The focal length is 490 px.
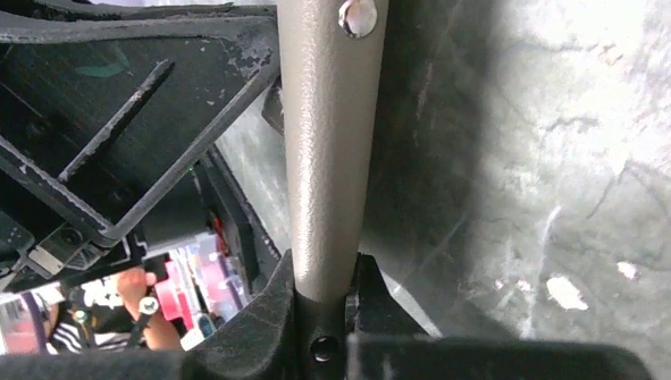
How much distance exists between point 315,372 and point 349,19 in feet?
0.255

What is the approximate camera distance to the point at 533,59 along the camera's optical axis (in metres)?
0.080

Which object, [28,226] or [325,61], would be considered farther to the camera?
[28,226]

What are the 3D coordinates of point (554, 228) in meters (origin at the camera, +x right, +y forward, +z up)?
(0.039, 0.085, -0.007)

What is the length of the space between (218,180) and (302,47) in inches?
12.13

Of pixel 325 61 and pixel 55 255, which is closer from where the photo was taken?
pixel 325 61

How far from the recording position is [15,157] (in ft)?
0.477

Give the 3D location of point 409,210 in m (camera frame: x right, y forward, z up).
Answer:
(0.020, 0.132, -0.006)

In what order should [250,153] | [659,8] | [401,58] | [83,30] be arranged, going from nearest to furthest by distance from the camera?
[659,8] → [401,58] → [83,30] → [250,153]

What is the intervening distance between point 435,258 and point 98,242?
10.4 cm

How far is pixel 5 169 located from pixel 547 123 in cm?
14.9

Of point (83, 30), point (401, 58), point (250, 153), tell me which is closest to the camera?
point (401, 58)

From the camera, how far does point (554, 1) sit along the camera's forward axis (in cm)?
7.3

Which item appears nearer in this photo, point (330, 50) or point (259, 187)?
point (330, 50)

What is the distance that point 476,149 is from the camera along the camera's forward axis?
3.91 inches

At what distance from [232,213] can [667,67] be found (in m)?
0.307

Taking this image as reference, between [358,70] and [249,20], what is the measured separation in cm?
6.4

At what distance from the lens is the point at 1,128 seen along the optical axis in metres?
0.145

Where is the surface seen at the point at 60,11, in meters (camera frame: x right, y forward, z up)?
(-0.089, 0.164, 0.058)

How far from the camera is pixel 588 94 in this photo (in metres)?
0.072

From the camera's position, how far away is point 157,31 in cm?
13.9

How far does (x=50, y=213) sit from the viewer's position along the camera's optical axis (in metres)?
0.156

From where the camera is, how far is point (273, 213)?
0.908ft
